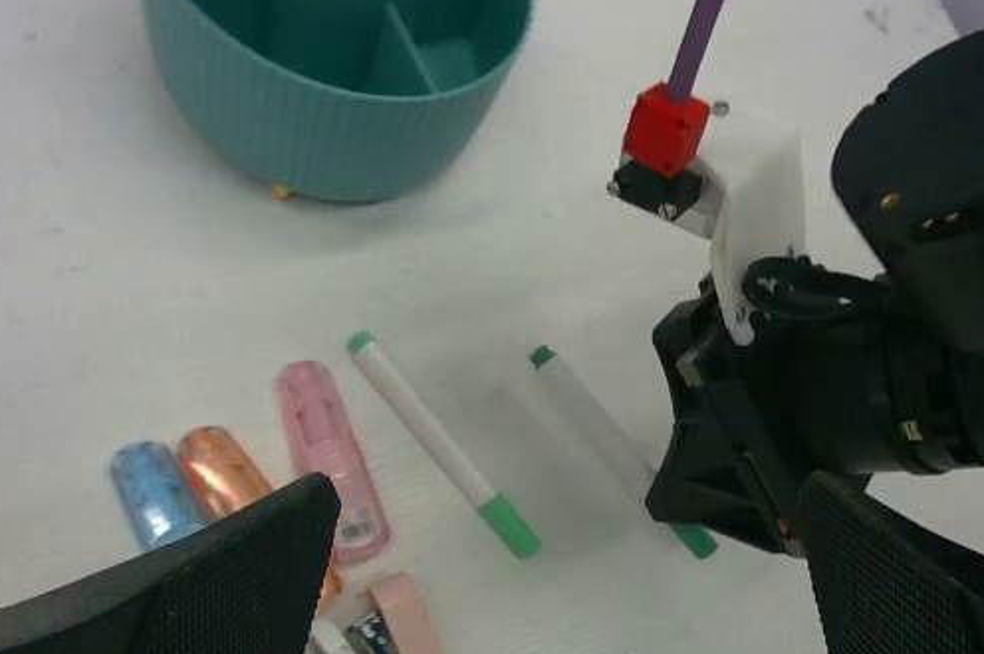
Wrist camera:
I need to know whether the orange marker near 233,480 is less than 9.9 centimeters from the hand's fingertips. Yes or no?
Answer:
No.
if the hand moves 9 centimeters straight ahead, does it still fall short of the teal organiser near 352,113
Yes or no?
Answer:
Yes.
What is the forward (approach-axis) distance from the jaw tips to the blue marker near 151,498?
Answer:
7.8 centimeters.
find the forward offset of the pink marker near 326,450 from the fingertips along the approach axis
Answer:
11.1 centimeters.
How far to the side of the end effector does the blue marker near 151,498 lie?
Answer:
15.4 centimeters left.
what sideways move puts the gripper in line with the teal organiser near 352,113?
Answer:
8.1 centimeters left.
